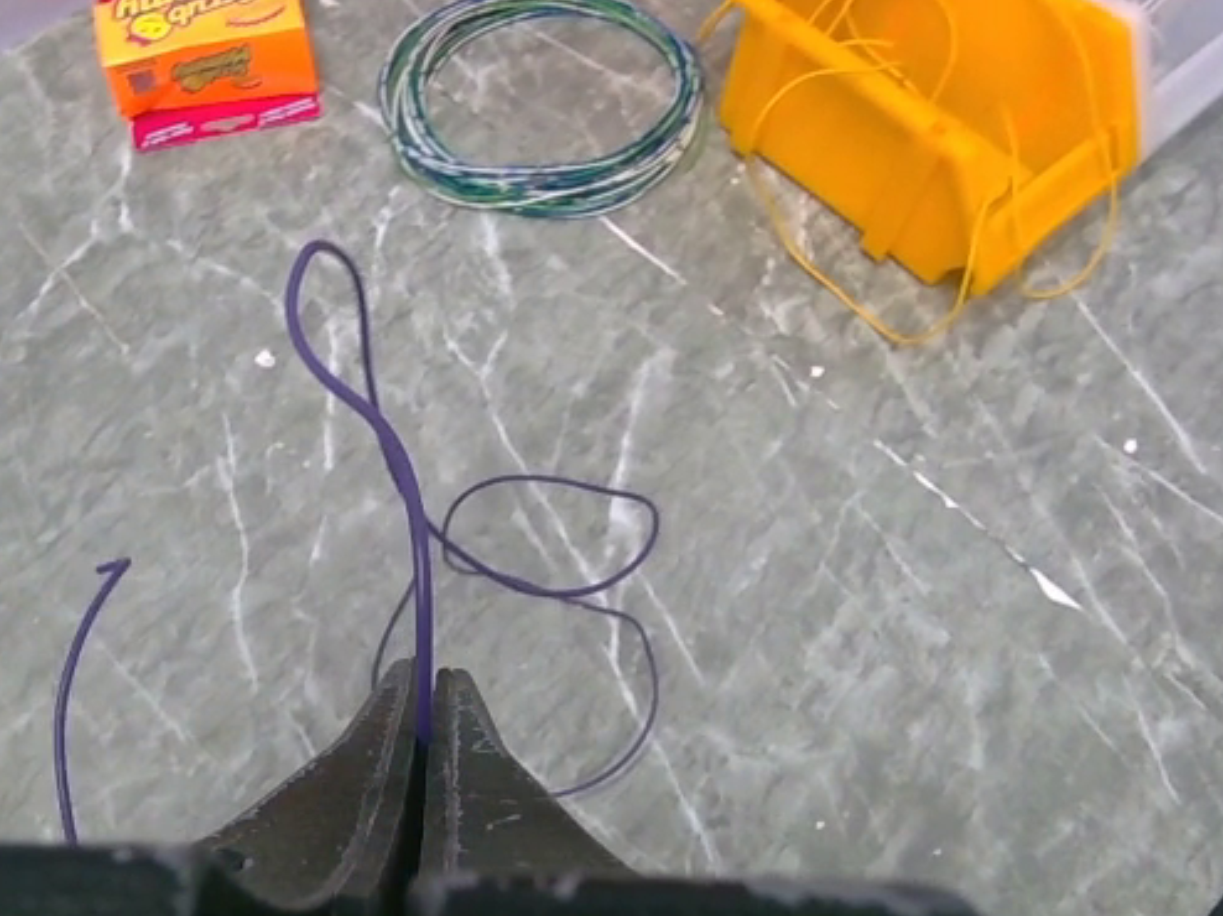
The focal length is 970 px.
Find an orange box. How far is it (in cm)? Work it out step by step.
Location: (201, 53)
Opposite edges: (103, 68), (307, 29)
Span in the image = sqrt((307 - 103)^2 + (68 - 29)^2) = 208 px
Real span ≈ 10.5 cm
Distance = focal length * real span / span in the image = 970 * 10.5 / 208 = 49.0 cm
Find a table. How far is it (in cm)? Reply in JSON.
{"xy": [875, 724], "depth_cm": 38.4}
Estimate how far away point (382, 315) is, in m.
0.466
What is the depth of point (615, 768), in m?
0.378
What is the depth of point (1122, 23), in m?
0.431
